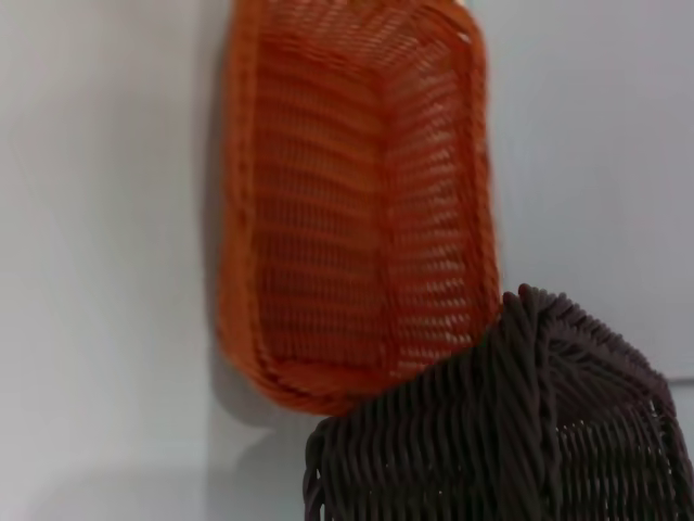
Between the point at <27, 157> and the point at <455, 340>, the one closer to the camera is the point at <27, 157>.
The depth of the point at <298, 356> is 417 mm.
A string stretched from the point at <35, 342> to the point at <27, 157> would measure 98 mm.
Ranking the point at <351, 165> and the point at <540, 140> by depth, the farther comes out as the point at <540, 140>.
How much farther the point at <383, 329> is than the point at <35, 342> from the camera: 135 mm.
